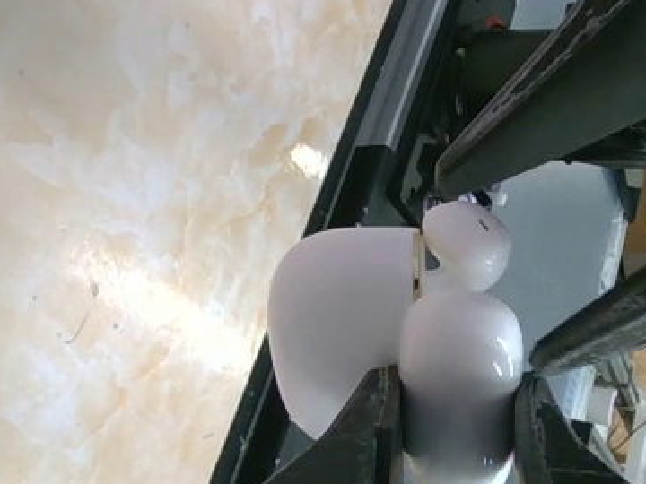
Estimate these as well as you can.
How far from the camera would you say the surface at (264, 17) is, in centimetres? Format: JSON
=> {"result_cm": 32.8}
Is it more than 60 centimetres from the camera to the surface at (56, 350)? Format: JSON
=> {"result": false}
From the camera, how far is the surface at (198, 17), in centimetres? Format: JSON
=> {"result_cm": 29.6}
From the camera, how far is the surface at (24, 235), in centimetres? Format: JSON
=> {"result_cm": 24.4}
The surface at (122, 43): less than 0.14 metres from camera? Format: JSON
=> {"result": false}
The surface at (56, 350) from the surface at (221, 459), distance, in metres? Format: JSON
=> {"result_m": 0.100}
